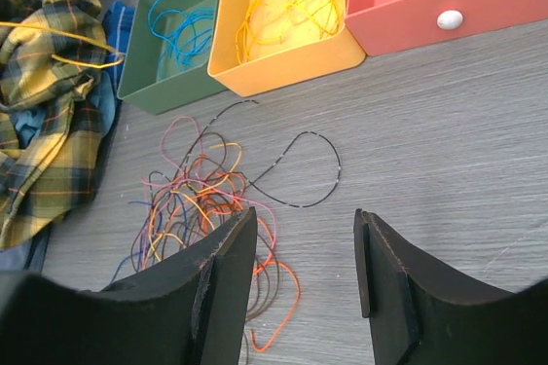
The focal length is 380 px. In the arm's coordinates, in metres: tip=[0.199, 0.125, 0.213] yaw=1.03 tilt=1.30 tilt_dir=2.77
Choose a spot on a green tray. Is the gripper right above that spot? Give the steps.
Green tray: at (143, 90)
Going straight down, the gripper lands at: (437, 277)
Offset right in the picture ≈ -0.342 m
Offset up in the picture ≈ 0.259 m
Picture right, in the arm's axes = (cos(yaw), sin(yaw)) = (cos(1.03), sin(1.03)) = (0.515, 0.857)
Picture up, in the arm's axes = (-sin(yaw), cos(yaw)) = (-0.857, 0.515)
Move = offset right × picture right + offset up × picture up = -0.342 × (0.515, 0.857) + 0.259 × (-0.857, 0.515) = (-0.398, -0.160) m
Goal = tip + move = (0.199, 0.125) + (-0.398, -0.160) = (-0.199, -0.035) m
Length of the move = √((-0.398)² + (-0.160)²) = 0.429 m
Lined up (within 0.02 m)? 0.429 ≥ 0.02, so no
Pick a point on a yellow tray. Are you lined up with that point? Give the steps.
Yellow tray: at (302, 57)
Going straight down, the gripper lands at: (437, 277)
Offset right in the picture ≈ -0.102 m
Offset up in the picture ≈ 0.228 m
Picture right, in the arm's axes = (cos(yaw), sin(yaw)) = (cos(1.03), sin(1.03)) = (0.515, 0.857)
Picture up, in the arm's axes = (-sin(yaw), cos(yaw)) = (-0.857, 0.515)
Move = offset right × picture right + offset up × picture up = -0.102 × (0.515, 0.857) + 0.228 × (-0.857, 0.515) = (-0.248, 0.030) m
Goal = tip + move = (0.199, 0.125) + (-0.248, 0.030) = (-0.049, 0.155) m
Length of the move = √((-0.248)² + 0.030²) = 0.250 m
Lined up (within 0.02 m)? 0.250 ≥ 0.02, so no
